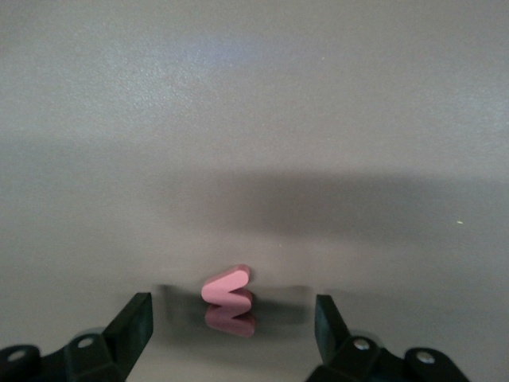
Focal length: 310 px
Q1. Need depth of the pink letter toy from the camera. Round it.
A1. 15 centimetres

